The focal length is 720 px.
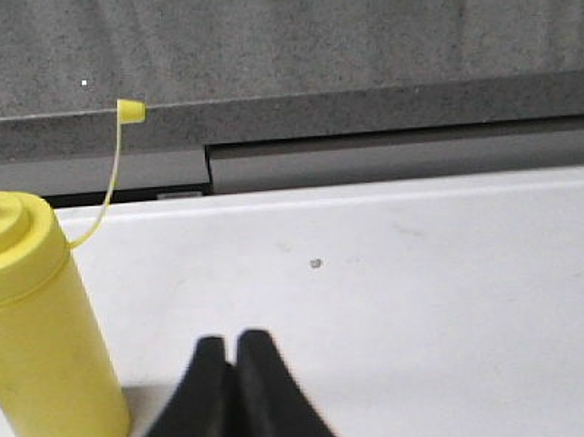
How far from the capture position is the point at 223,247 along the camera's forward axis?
1.812 feet

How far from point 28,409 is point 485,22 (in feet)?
1.490

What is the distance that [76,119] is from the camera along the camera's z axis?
1.794 feet

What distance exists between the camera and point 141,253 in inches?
21.86

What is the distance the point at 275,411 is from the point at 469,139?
52.5cm

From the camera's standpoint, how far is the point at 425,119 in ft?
1.813

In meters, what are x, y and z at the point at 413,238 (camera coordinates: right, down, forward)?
(0.089, 0.015, 0.543)

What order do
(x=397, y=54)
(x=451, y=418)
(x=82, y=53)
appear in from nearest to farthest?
(x=451, y=418)
(x=397, y=54)
(x=82, y=53)

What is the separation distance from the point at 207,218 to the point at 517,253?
0.235 metres

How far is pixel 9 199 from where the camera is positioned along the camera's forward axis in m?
0.326

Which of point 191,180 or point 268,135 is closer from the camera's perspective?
point 268,135

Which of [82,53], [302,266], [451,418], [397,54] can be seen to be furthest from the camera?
[82,53]

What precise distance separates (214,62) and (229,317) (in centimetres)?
21.9

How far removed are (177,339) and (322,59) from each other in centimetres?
25.0

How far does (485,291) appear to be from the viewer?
1.633ft

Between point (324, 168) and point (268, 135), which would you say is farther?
point (324, 168)

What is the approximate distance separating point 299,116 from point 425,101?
0.306 feet

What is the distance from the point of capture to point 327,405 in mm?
437

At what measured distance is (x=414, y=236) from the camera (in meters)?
0.545

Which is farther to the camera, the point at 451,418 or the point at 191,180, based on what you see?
the point at 191,180

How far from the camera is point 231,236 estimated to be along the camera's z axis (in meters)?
0.562

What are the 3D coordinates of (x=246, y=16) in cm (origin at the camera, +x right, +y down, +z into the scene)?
(-4.1, -18.5, 65.3)

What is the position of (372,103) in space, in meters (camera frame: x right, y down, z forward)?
(0.060, -0.086, 0.542)
